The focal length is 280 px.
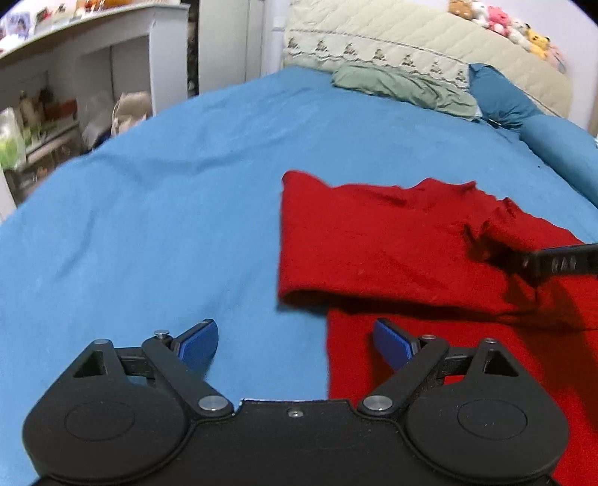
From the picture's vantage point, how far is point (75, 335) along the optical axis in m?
0.134

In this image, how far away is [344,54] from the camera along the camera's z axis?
112.4 centimetres

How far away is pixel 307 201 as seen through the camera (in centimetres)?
24.6

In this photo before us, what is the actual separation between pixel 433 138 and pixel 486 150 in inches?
7.50

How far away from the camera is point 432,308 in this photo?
0.175 m

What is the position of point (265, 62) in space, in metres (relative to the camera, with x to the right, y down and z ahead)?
(-0.174, -1.185, 1.336)

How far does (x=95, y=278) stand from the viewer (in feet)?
0.554

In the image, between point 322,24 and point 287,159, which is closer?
point 287,159

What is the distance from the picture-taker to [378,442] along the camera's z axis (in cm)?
4.8

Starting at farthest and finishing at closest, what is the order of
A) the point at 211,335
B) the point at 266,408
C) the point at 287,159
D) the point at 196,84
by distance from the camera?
1. the point at 196,84
2. the point at 287,159
3. the point at 211,335
4. the point at 266,408

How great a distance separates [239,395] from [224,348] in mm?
30

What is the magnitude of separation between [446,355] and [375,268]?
0.103 metres

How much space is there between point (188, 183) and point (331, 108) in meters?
0.491

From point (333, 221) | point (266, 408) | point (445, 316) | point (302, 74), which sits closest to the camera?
point (266, 408)

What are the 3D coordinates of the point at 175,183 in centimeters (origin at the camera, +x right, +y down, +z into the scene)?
(-12.7, -8.3, 26.8)

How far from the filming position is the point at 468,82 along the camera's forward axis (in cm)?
100.8

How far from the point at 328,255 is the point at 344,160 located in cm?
21.6

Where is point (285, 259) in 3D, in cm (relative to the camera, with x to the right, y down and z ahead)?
(-0.6, -0.1, 18.7)

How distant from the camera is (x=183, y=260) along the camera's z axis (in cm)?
19.3

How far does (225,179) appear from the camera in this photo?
0.934 ft

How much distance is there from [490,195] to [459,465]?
0.411 meters

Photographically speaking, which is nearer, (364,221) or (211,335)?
(211,335)

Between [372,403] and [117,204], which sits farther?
[117,204]
